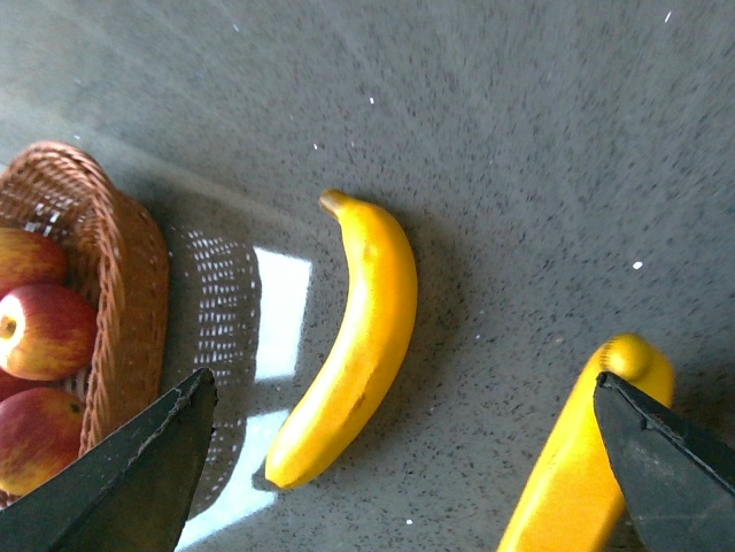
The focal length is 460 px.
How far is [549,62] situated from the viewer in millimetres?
266

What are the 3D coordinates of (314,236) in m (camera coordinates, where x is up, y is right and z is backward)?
(0.032, -0.038, -0.323)

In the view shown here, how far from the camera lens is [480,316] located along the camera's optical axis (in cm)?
26.5

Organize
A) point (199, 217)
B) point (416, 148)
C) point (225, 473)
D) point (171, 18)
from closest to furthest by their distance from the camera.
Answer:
1. point (416, 148)
2. point (225, 473)
3. point (199, 217)
4. point (171, 18)

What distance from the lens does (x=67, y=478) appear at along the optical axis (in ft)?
0.22

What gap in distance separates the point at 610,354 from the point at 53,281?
0.42 metres

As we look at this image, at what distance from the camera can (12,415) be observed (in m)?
0.32

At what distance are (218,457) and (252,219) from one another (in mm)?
179

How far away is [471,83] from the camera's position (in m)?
0.29

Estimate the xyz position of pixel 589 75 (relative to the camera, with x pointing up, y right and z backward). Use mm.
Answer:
(116, 125, -255)

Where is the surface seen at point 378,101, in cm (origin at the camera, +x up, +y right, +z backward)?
(12.4, 0.7, -31.5)

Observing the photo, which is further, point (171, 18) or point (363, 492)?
point (171, 18)

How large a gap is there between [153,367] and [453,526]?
0.25 m

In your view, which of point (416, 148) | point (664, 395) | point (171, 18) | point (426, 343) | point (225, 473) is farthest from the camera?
point (171, 18)

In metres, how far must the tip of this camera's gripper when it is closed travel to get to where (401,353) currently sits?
0.16

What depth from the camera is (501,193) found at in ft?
0.88

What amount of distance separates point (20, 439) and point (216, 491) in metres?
0.14

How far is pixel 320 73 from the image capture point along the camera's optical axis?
341 mm

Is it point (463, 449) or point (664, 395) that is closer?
point (664, 395)

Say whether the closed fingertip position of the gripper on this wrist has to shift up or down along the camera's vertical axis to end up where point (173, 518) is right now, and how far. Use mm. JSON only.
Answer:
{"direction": "down", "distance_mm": 21}

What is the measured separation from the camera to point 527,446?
0.804 ft

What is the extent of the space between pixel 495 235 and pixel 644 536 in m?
0.20

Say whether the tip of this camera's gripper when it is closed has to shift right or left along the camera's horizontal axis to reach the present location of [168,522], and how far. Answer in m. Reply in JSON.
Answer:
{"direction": "left", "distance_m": 0.043}

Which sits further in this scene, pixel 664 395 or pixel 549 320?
pixel 549 320

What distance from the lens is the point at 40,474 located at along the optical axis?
0.32m

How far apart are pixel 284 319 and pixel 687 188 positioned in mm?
252

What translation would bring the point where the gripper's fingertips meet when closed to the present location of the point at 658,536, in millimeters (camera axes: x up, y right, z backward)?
(-23, 44, 19)
